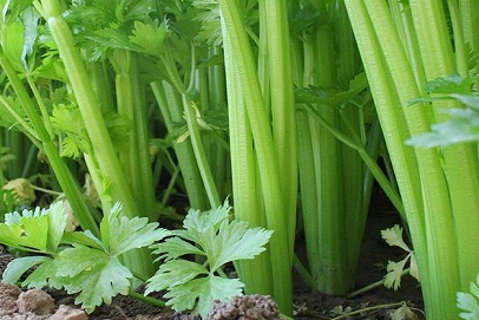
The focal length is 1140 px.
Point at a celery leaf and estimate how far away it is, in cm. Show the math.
Position in the image: (216, 254)
Edge pixels: (165, 296), (245, 222)
Span in pixels = sqrt((245 - 165)^2 + (296 - 222)^2) = 109 px
Physical span: about 9.0 cm
Depth = focal length * physical span / span in pixels = 1140 * 9.0 / 109 = 94.1 cm
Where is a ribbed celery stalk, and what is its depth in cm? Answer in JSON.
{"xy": [330, 147], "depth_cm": 111.1}
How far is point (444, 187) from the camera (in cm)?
89.4
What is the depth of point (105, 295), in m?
0.929
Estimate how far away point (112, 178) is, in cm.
109.9
